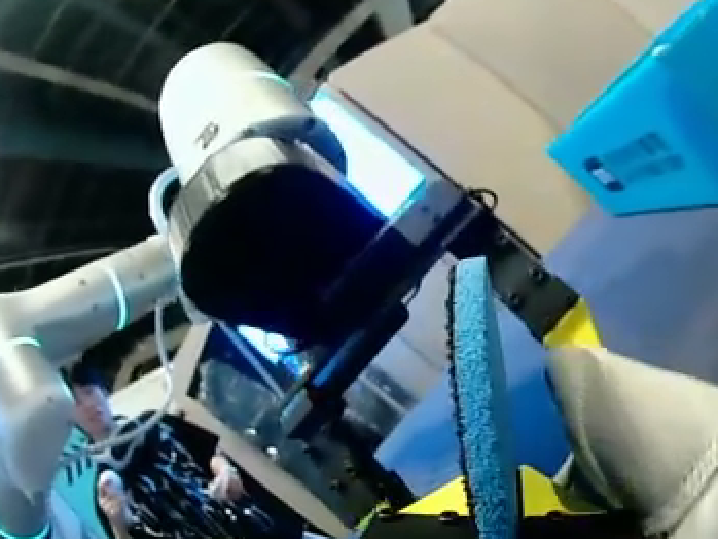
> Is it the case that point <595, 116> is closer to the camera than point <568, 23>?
yes
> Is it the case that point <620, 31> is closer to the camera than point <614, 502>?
no
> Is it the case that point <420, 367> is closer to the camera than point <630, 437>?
no
